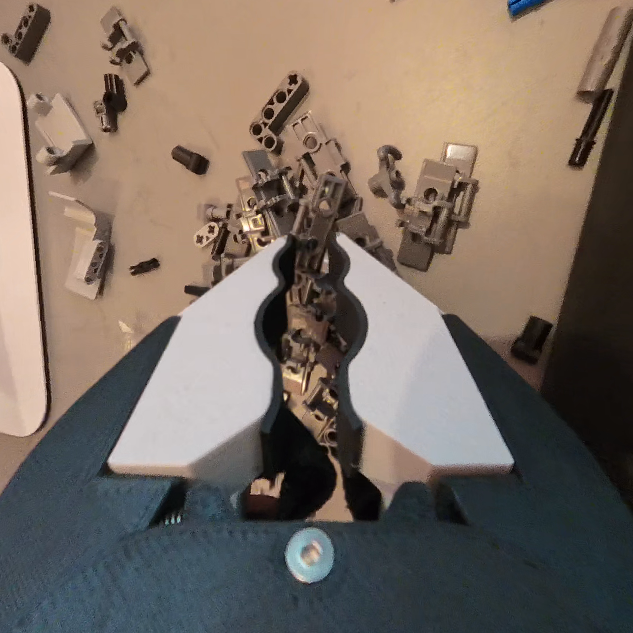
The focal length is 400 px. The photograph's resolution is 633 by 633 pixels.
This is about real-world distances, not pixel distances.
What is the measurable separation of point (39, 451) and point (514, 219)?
14.6cm

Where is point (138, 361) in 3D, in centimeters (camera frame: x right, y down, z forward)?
(-3.7, 0.9, 8.3)

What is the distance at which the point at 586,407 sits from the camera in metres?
0.125

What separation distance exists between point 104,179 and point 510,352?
20.8cm

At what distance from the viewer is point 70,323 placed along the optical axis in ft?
0.747

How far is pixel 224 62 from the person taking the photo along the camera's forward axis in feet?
0.541

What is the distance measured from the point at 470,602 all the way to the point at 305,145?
15.0cm

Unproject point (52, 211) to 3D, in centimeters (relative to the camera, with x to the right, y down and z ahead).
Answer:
(-15.1, -6.2, 21.9)

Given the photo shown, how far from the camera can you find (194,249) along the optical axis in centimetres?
18.8

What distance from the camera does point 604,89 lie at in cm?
11.9

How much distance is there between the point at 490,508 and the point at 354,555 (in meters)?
0.022

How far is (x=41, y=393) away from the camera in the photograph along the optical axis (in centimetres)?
24.2

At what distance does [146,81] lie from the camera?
181mm

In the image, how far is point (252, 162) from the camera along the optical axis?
15.1cm

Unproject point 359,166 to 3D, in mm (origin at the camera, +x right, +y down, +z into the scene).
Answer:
(17, -61, 153)

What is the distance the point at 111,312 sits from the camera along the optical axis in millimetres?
215
